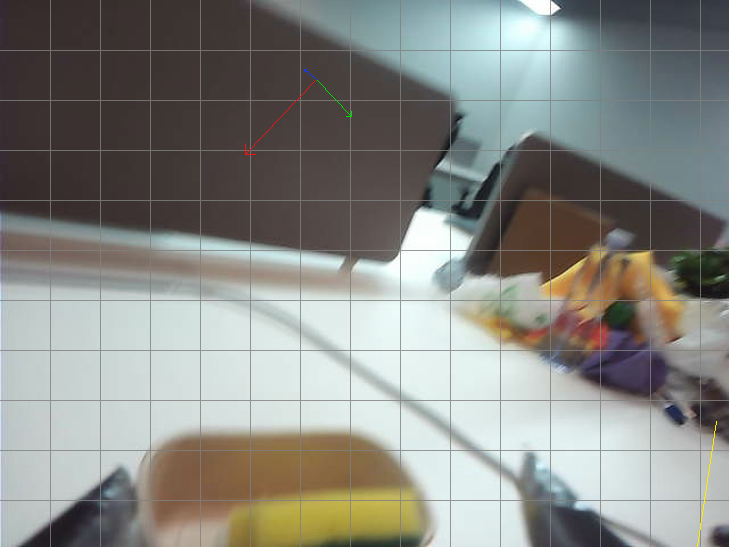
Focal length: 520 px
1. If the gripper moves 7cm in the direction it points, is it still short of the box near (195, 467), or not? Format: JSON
{"answer": true}
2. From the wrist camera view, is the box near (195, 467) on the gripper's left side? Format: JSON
{"answer": true}
